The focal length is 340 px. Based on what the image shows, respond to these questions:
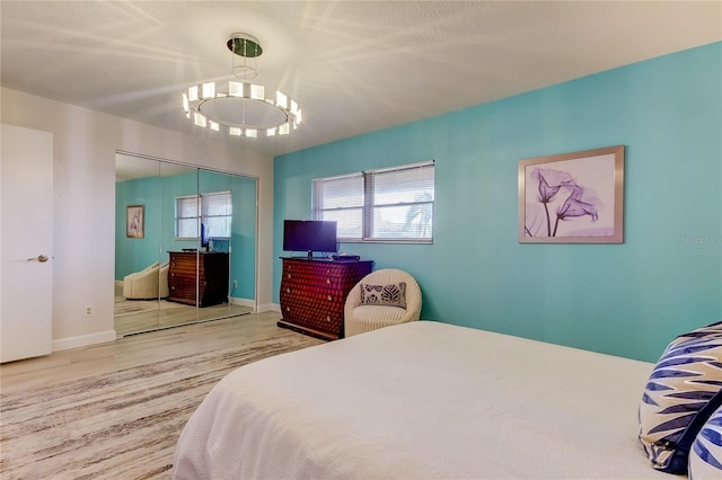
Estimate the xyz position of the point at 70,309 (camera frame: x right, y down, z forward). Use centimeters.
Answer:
(-308, 74, 363)

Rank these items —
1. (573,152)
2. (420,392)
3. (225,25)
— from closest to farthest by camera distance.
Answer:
(420,392), (225,25), (573,152)

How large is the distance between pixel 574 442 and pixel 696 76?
2.85 meters

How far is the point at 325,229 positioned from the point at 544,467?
3925mm

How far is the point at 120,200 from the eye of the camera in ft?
13.5

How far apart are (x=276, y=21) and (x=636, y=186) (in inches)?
112

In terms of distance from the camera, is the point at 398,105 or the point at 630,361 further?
the point at 398,105

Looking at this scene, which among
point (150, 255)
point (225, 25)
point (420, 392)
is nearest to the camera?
point (420, 392)

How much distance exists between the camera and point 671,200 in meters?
2.47

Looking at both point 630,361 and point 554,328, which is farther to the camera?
point 554,328

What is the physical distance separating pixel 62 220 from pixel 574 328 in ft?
16.6

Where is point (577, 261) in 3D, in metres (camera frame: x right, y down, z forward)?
(1.82, 0.19, 2.88)

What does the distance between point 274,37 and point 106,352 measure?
3.42 metres

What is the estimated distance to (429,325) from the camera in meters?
2.36

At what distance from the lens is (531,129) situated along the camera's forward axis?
3.13 m

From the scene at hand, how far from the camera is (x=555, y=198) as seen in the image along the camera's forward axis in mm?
2980

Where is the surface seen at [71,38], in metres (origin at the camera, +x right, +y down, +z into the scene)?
(-2.02, -1.41, 2.39)

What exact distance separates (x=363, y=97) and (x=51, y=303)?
3.67 m

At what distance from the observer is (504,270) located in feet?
10.7

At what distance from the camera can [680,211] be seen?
8.01ft

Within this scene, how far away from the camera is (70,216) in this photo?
3645mm

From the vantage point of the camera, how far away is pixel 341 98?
131 inches

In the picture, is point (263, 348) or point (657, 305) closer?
point (657, 305)
